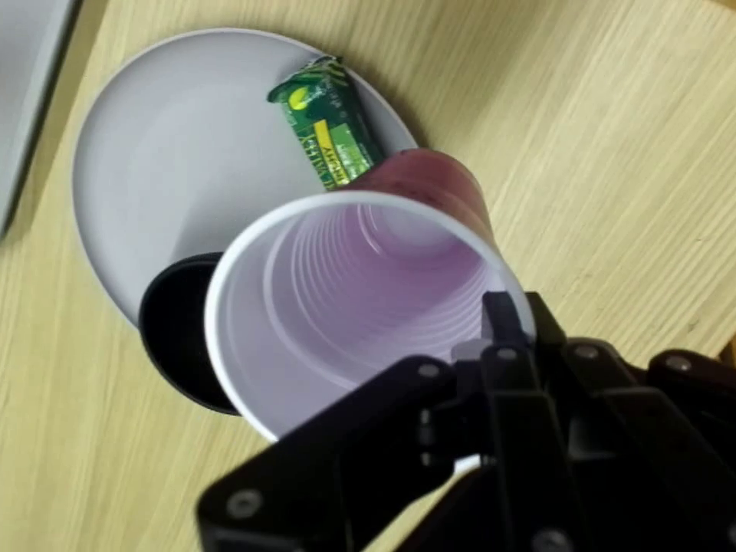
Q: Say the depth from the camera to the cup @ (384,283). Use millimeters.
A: 239
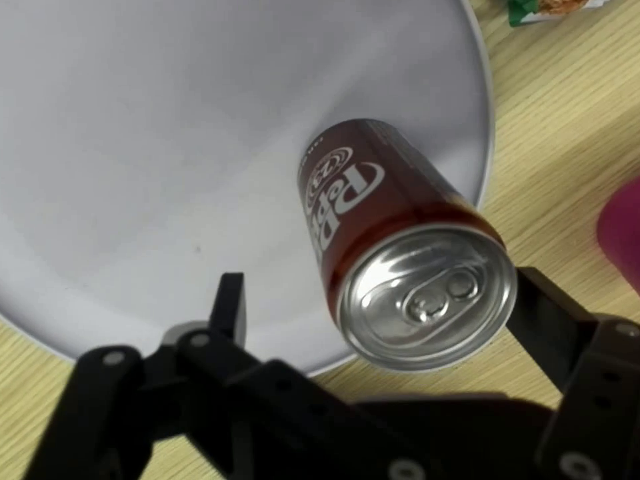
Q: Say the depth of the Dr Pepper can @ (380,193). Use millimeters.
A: 153
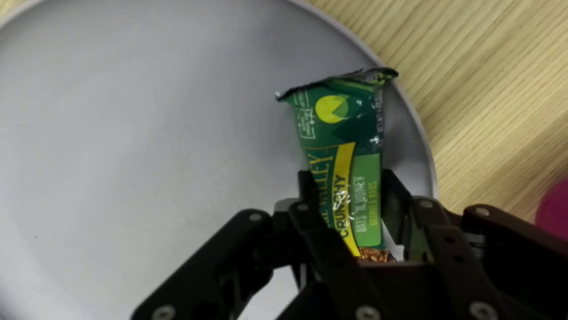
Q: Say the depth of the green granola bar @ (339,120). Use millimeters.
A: 140
